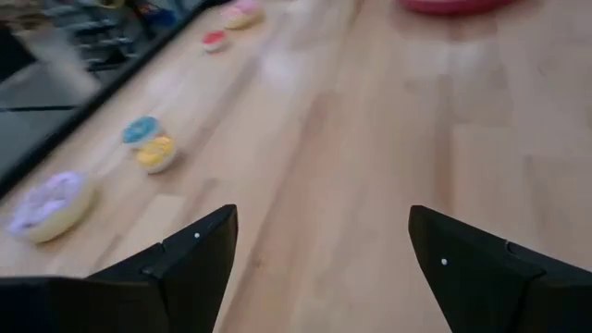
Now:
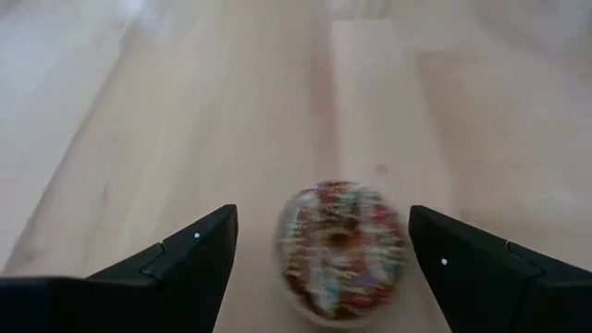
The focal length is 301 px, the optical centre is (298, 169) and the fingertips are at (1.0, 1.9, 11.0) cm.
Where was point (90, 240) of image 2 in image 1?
[290, 261]
